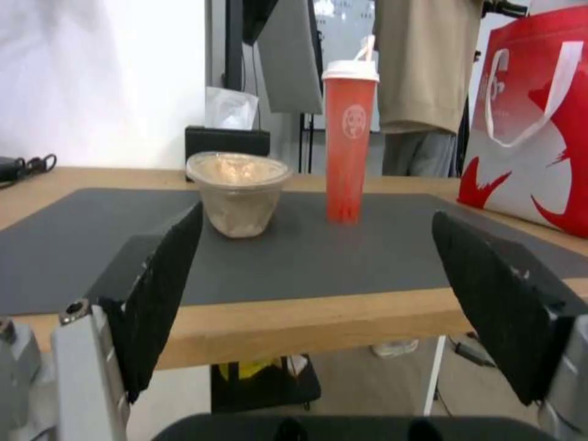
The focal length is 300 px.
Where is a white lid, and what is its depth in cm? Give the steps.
Location: (354, 69)
Endpoints: (327, 69), (377, 71)
Apparent size = sqrt((377 - 327)**2 + (71 - 69)**2) = 50 px
Real size ~ 7.5 cm
Distance from the camera = focal length * real size / apparent size = 300 * 7.5 / 50 = 45.0 cm
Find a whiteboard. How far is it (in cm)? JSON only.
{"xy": [343, 20], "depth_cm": 272.2}
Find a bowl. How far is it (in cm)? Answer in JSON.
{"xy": [239, 185], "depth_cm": 33.8}
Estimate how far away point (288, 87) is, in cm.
195.9
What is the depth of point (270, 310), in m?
0.27
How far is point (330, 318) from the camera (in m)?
0.27
